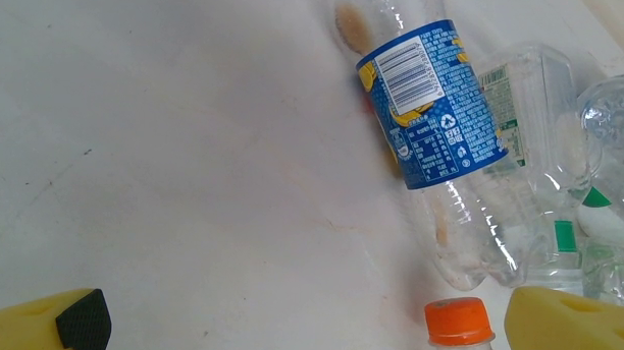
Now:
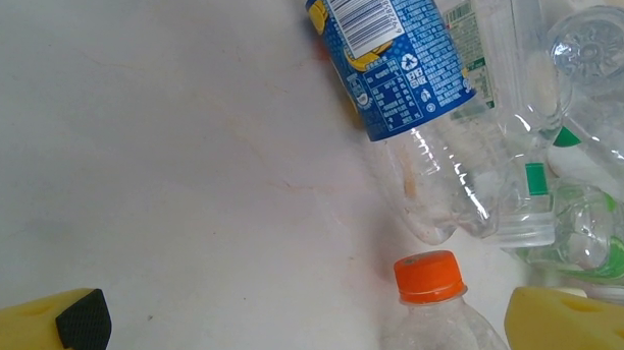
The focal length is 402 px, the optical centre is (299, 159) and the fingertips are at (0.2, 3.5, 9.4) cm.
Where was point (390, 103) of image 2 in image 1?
[428, 156]
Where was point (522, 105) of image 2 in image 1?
[552, 165]
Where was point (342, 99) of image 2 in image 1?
[383, 149]
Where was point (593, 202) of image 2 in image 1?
[623, 264]
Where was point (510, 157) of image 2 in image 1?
[539, 213]
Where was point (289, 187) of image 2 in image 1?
[331, 226]
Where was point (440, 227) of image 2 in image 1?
[470, 274]
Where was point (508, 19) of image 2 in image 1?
[539, 85]
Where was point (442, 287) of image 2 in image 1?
[470, 331]
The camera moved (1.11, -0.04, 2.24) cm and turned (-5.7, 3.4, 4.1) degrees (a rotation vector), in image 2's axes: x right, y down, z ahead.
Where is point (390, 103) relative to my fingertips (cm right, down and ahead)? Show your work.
Match in image 1: (428, 156)
Lens distortion: small, but there's too little parallax to triangulate reliably
Depth ≈ 18.2 cm
Right of the camera = (x − centre x) × depth ÷ focal length = (390 − 299) × 18.2 ÷ 402 = 4.1 cm
Down from the camera = (y − centre y) × depth ÷ focal length = (103 − 159) × 18.2 ÷ 402 = -2.5 cm
From the fingertips = (right, down, depth) − fingertips = (4.1, -2.5, 18.2) − (0.2, 3.5, 9.4) = (3.9, -6.0, 8.8) cm
Would closing now pinch that exact spot? no
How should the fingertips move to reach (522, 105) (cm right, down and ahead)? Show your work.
Match in image 1: (552, 165)
Lens distortion: small
With the camera's turn undone = (552, 165) rotated by (5.7, -3.4, -4.1) degrees = (520, 109)
Shift in y = 109 − 105 = 4 px, too small to triangulate
Depth ≈ 22.2 cm
Right of the camera ≈ 12.5 cm
Down from the camera ≈ -3.0 cm
From the fingertips = (right, down, depth) − fingertips = (12.5, -3.0, 22.2) − (0.2, 3.5, 9.4) = (12.3, -6.5, 12.8) cm
Would closing now pinch that exact spot? no
